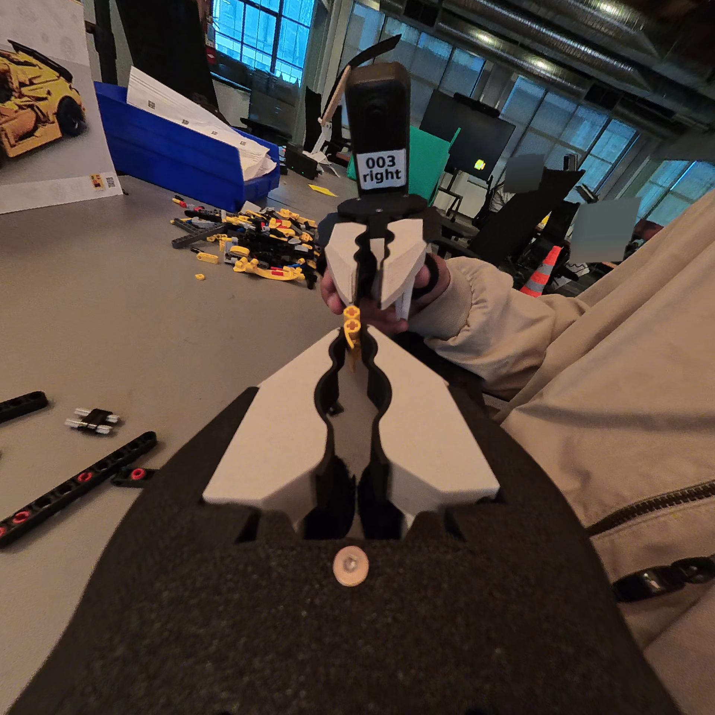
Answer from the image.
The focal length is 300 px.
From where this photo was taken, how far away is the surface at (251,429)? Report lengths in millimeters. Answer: 80
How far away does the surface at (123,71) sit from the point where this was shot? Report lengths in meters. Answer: 3.10
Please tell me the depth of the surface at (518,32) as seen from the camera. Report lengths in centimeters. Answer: 400
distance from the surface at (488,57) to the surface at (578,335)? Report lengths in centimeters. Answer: 675
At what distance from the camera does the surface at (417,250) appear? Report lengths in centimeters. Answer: 18
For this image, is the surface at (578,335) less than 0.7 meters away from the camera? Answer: Yes
